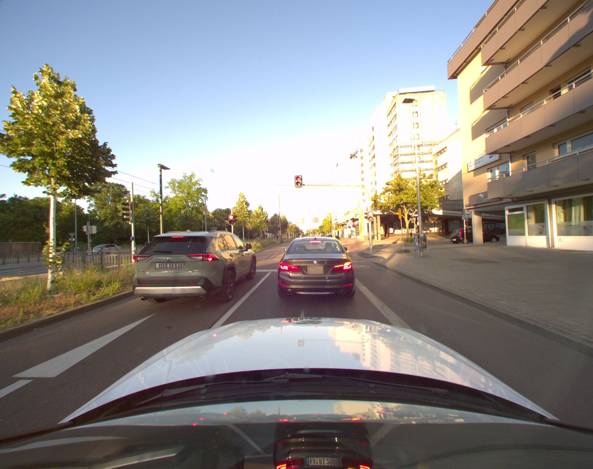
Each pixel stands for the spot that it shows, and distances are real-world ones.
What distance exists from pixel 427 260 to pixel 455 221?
41.1 m

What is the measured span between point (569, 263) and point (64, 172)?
51.1 feet

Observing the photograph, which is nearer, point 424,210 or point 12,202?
point 424,210

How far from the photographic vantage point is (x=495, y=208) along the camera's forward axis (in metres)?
15.7

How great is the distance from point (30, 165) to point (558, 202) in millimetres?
21791

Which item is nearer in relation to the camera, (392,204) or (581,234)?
(581,234)

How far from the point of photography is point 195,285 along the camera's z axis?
4.33 m

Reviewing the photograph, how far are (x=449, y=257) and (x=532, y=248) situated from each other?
18.0ft

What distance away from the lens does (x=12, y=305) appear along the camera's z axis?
476 centimetres

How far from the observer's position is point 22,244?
31281 millimetres

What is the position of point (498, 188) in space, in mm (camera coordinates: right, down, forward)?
(11611, -2600, 12996)

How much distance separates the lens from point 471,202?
56.3 ft

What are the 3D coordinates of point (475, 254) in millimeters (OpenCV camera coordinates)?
(9003, 1065, 11422)

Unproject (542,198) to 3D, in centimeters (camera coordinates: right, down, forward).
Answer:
(1327, -186, 1216)

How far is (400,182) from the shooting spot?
3092 centimetres

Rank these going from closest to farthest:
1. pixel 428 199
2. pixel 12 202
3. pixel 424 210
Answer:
pixel 428 199, pixel 424 210, pixel 12 202

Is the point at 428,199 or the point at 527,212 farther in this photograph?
the point at 428,199

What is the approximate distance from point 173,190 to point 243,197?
184 ft

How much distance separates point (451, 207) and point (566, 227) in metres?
32.7

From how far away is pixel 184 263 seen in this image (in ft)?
14.5

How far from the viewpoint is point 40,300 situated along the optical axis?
4.95 meters

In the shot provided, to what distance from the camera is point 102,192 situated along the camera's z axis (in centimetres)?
727

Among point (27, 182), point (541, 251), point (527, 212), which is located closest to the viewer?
point (27, 182)
